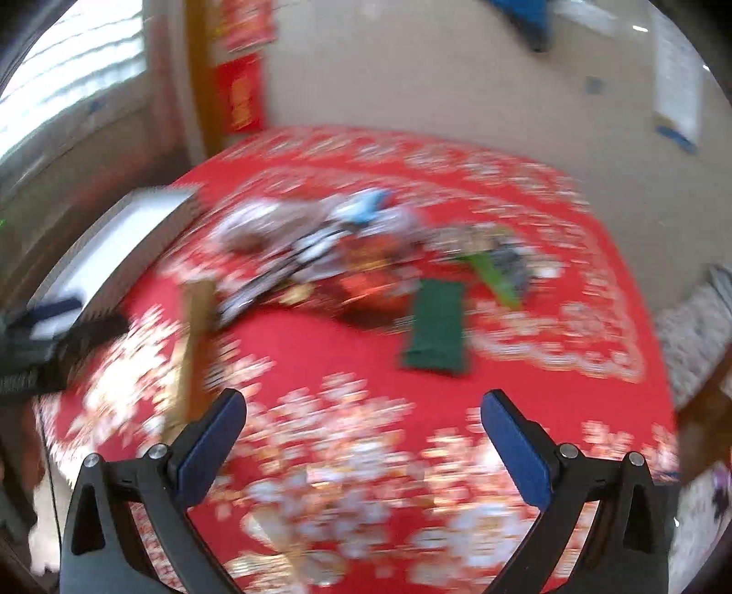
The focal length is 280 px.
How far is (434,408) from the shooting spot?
0.177 m

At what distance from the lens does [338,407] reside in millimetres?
178

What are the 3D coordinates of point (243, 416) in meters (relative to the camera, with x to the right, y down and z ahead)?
(-0.050, 0.045, 0.104)

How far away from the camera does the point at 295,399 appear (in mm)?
181

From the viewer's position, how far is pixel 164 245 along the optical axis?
11.34 inches

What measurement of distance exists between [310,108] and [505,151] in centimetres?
51.0

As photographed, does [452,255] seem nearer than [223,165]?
Yes

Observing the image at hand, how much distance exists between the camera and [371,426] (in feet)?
0.556

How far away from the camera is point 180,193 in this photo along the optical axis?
0.337 metres

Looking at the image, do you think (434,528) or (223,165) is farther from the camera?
(223,165)

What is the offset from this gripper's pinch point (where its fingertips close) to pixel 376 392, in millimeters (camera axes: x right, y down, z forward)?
(8, 21, 56)

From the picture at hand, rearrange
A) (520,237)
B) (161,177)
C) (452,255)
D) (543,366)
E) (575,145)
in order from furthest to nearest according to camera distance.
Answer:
(161,177) → (575,145) → (520,237) → (452,255) → (543,366)

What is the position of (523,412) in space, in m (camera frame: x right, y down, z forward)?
(0.116, 0.075, 0.170)

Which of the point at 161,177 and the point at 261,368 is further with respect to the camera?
the point at 161,177

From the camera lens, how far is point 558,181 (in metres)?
0.457

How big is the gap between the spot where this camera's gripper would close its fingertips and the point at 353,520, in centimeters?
8.7

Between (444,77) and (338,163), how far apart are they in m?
0.358

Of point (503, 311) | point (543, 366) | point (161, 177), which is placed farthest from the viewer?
point (161, 177)

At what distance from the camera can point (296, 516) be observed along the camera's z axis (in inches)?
5.12

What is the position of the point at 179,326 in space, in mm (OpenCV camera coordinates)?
(-167, 17, 218)

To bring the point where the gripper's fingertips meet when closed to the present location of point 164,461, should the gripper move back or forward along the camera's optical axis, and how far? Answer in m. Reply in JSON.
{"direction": "back", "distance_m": 0.072}

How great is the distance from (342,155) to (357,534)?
546mm

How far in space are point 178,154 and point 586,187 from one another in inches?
44.69

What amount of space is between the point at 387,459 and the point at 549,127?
73.6cm

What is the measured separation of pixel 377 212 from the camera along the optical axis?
1.011 ft

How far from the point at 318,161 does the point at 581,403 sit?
514 millimetres

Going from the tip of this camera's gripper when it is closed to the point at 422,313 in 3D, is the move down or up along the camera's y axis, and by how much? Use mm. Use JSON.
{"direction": "up", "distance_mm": 32}
